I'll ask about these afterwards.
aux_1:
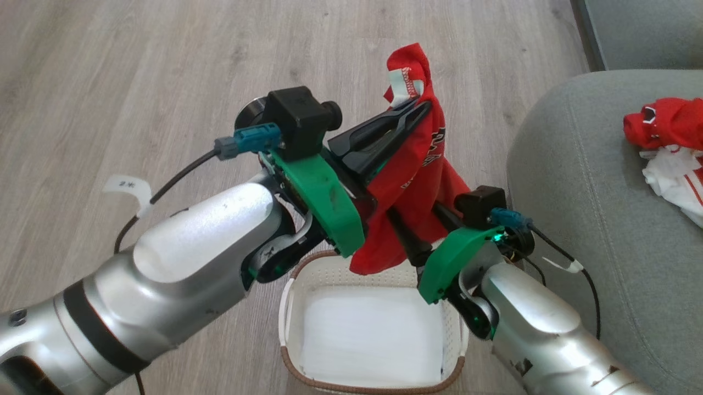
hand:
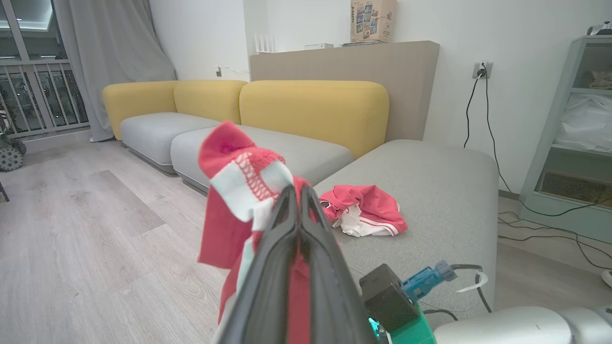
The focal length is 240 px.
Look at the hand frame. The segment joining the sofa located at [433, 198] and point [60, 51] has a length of 13.1 feet.
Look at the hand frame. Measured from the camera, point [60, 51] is 8.4 feet away.
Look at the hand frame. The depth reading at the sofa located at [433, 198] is 2.3 feet.
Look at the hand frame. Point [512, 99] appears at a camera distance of 4.1 feet.
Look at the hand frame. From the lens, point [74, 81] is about 8.9 feet away.
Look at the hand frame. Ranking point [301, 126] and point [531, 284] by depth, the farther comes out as point [301, 126].
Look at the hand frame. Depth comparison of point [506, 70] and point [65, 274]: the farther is point [506, 70].
